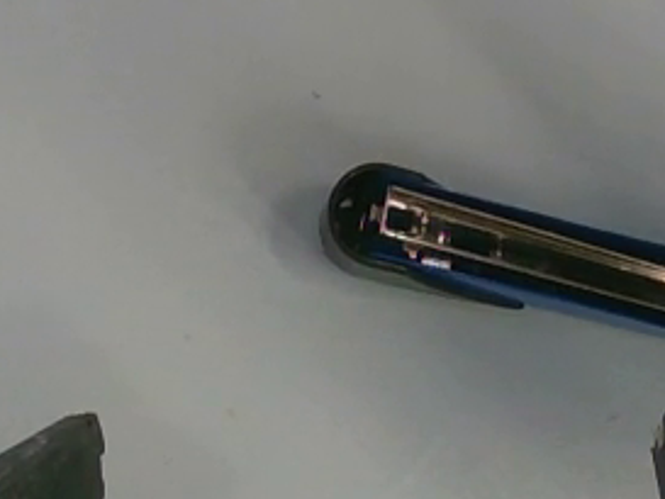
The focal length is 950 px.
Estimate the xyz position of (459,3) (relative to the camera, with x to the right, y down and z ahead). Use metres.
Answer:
(0.038, -0.073, 0.285)

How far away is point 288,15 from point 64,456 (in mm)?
164

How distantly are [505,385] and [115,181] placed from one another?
0.405 feet

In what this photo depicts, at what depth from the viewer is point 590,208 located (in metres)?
0.29

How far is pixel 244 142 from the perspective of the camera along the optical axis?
0.862ft

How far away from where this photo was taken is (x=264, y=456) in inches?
10.01

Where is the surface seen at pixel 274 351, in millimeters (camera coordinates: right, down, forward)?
(-16, 28, 258)

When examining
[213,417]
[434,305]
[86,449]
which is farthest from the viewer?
[434,305]

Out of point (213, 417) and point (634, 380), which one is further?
point (634, 380)

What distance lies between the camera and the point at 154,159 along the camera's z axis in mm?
256

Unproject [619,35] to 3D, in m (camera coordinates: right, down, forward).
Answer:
(0.091, -0.068, 0.299)

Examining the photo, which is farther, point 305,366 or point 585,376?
point 585,376

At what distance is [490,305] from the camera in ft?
0.90

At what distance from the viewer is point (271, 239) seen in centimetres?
26.1

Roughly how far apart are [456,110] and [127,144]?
95 mm

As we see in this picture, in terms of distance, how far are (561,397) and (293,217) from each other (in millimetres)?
96

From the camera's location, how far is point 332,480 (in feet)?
0.85

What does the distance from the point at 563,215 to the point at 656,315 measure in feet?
0.14

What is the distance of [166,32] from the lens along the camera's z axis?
26.0 centimetres

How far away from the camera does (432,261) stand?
24.6cm

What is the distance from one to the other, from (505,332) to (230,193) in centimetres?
8.9

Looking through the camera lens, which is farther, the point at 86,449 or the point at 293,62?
the point at 293,62

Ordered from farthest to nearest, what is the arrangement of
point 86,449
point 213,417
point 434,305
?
point 434,305 → point 213,417 → point 86,449
